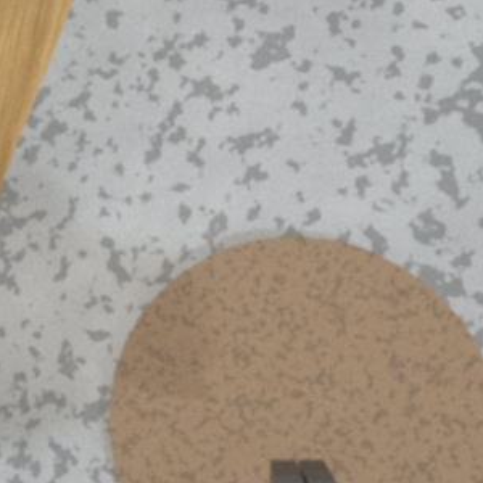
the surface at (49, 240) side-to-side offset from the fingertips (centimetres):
6.4 left
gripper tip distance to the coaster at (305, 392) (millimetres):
31
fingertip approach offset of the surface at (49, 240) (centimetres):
6.2
